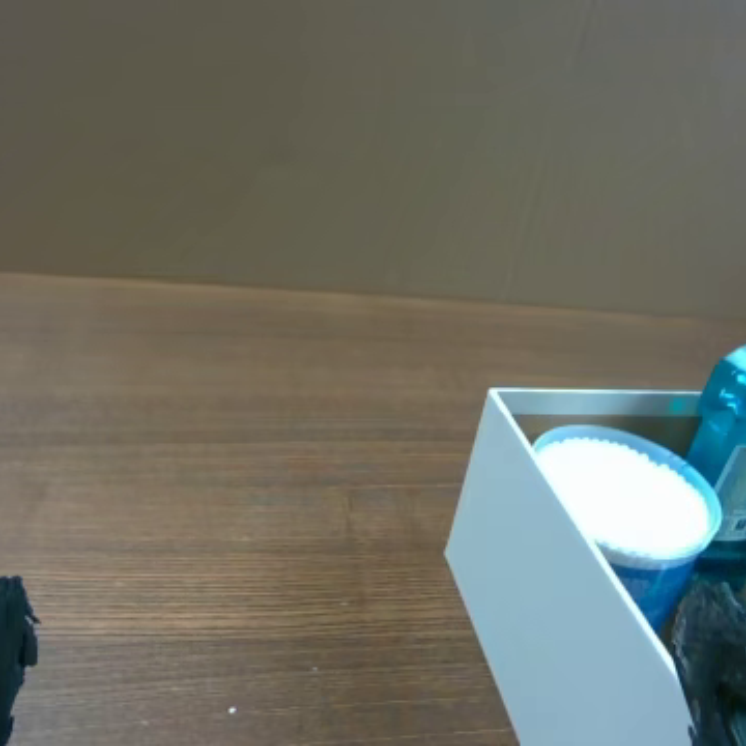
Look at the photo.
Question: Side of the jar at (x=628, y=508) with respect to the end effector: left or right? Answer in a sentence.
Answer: Relative to the end effector, the jar at (x=628, y=508) falls on the right.

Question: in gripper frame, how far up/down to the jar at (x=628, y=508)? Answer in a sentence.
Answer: The up/down move of the end effector in its own frame that lines it up with the jar at (x=628, y=508) is 9.9 cm down.

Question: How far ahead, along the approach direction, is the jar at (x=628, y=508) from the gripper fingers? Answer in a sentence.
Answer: Measured along the approach axis, the fingertips are short of the jar at (x=628, y=508) by 15.4 cm.

